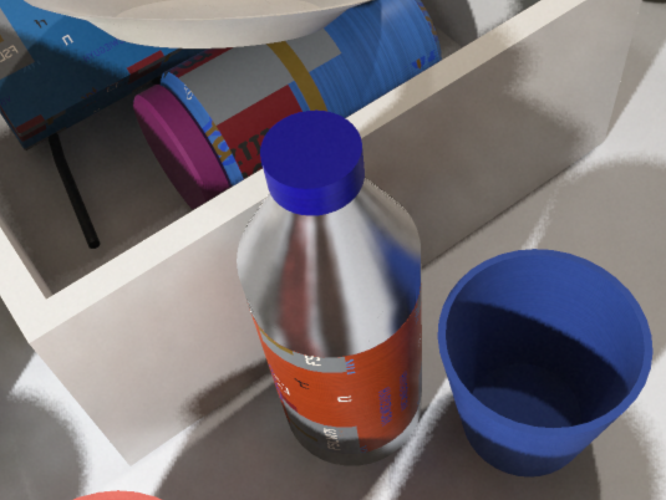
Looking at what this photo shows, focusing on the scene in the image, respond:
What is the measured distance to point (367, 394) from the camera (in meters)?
0.32

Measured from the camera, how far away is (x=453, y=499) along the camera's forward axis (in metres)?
0.37

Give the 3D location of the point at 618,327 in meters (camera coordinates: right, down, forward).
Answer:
(0.113, 0.031, 0.338)

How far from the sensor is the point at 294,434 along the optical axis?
0.39 metres

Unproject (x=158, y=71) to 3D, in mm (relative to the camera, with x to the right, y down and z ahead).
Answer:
(-102, -104, 502)

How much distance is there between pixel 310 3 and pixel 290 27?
72 millimetres

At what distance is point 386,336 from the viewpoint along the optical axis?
0.958 ft

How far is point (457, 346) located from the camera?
35.1 cm

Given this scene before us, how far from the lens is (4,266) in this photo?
30.9 centimetres

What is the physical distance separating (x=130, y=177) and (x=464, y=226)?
7.45 inches

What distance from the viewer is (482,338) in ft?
1.22

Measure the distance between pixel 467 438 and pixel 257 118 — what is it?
177mm

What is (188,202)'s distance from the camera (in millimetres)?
454
